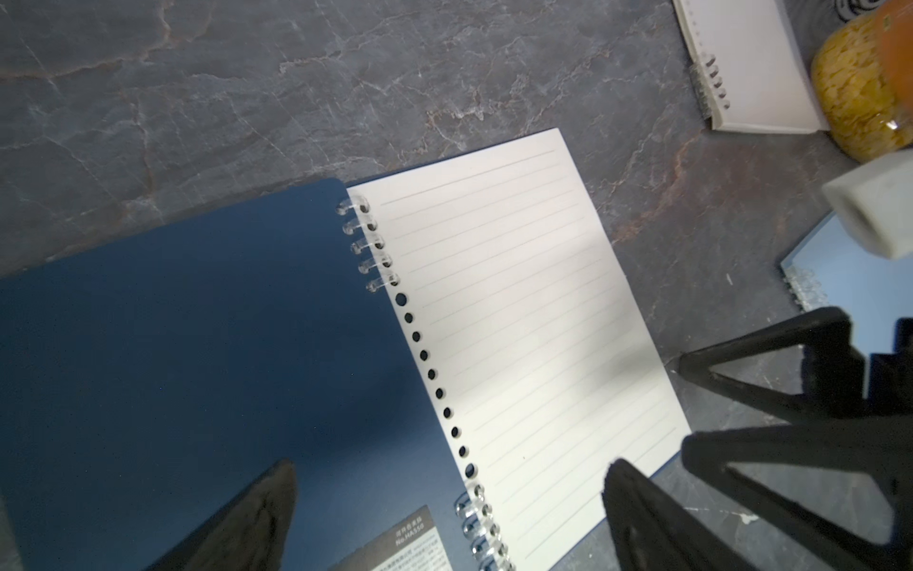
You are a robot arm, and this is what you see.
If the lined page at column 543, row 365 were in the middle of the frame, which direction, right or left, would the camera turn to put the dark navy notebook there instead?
Left
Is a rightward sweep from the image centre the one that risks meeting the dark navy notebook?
No
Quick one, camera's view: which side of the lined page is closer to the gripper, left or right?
Left
